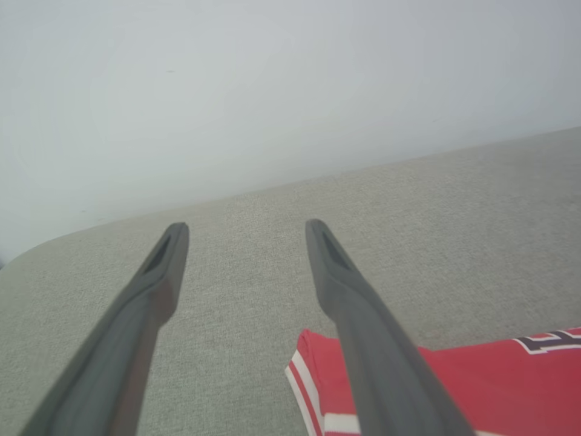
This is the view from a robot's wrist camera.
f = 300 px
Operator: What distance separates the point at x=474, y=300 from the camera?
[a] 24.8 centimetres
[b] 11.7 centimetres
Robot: a
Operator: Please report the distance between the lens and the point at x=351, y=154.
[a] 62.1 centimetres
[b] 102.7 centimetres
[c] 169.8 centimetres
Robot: a
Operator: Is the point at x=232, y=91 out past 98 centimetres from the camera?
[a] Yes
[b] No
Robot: b
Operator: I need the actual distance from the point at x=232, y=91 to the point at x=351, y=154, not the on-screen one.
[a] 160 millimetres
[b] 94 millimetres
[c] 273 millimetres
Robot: c
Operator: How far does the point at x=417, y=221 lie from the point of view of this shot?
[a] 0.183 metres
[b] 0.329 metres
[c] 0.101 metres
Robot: b
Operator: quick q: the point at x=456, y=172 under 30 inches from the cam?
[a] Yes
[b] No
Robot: a
